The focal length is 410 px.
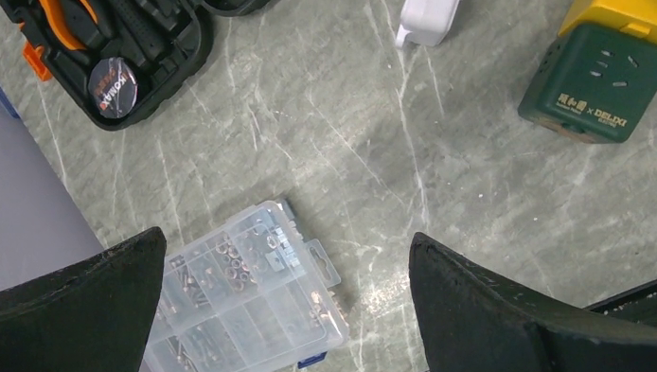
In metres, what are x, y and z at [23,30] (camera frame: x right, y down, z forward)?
(-0.284, -0.144, 0.361)

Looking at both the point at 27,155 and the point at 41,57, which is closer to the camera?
the point at 41,57

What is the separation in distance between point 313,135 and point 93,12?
0.22 m

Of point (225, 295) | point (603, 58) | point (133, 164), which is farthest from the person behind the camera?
point (133, 164)

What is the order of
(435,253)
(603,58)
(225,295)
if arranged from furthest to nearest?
(225,295)
(603,58)
(435,253)

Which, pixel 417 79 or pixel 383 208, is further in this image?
pixel 383 208

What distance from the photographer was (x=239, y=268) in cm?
35.1

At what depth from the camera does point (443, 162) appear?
33.4 cm

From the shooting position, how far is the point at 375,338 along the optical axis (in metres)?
0.38

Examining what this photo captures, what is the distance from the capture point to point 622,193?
0.31m

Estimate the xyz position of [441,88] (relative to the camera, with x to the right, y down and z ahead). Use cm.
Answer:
(8.8, -7.6, 32.4)

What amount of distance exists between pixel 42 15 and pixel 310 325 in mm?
372

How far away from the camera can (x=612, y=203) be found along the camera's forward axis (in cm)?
31.3

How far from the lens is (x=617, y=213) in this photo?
31.4 centimetres

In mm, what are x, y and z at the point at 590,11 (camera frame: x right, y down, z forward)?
(153, -102, 248)

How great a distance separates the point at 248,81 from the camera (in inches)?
14.07

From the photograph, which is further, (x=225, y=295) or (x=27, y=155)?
(x=27, y=155)

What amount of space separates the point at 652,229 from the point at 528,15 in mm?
181

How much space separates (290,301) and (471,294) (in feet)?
0.88

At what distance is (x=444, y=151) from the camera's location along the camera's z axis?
13.10 inches

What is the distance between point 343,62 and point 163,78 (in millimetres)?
166

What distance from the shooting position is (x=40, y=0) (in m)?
0.36

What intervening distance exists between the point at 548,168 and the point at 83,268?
0.32 meters
